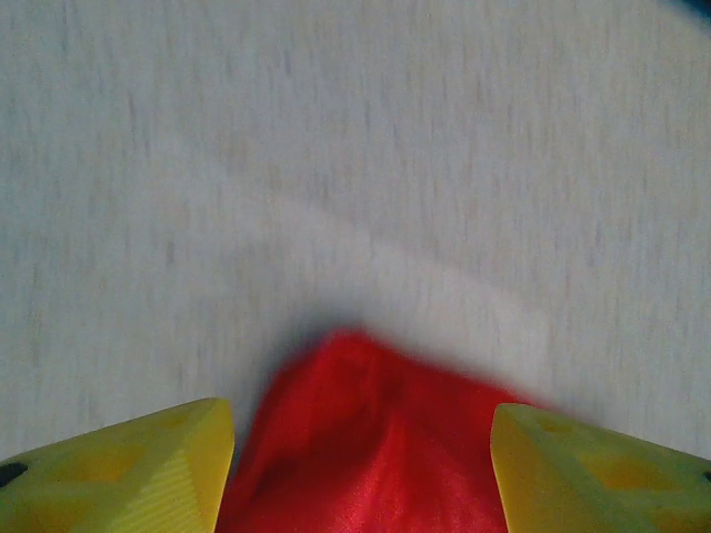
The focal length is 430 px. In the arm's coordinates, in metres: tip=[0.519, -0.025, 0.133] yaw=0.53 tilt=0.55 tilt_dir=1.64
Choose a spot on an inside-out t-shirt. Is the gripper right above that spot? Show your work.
Inside-out t-shirt: at (366, 466)
Going straight down, the gripper lands at: (297, 341)
Offset right in the image ~ 0.032 m
Offset up in the image ~ -0.062 m
Image right, in the arm's axes = (cos(yaw), sin(yaw)) = (cos(0.53), sin(0.53)) = (0.863, 0.506)
Image up, in the arm's axes = (-sin(yaw), cos(yaw)) = (-0.506, 0.863)
Move = offset right * image right + offset up * image up = 0.032 * (0.863, 0.506) + (-0.062) * (-0.506, 0.863) = (0.059, -0.037) m
Target = tip + move = (0.519, -0.025) + (0.059, -0.037) = (0.578, -0.062) m
Distance to move = sqrt(0.059**2 + (-0.037)**2) = 0.070 m
Lined up (within 0.02 m)? 0.070 >= 0.02, so no
